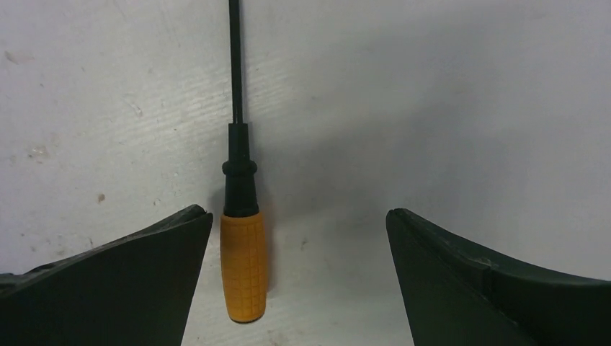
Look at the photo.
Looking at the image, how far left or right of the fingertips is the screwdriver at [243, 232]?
left 2.4 cm
